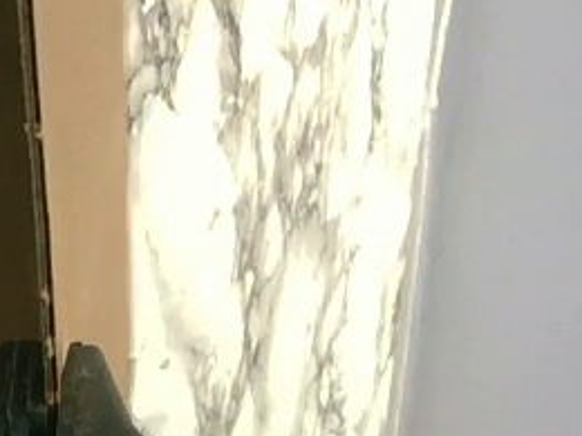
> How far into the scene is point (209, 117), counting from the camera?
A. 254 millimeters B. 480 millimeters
B
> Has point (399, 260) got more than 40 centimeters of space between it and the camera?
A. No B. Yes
B
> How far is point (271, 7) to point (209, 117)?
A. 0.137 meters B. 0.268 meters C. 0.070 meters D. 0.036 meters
C
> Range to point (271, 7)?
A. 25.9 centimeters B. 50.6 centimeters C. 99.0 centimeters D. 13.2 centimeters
B
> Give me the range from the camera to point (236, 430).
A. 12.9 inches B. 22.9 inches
B
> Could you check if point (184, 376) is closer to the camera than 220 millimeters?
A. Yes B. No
B
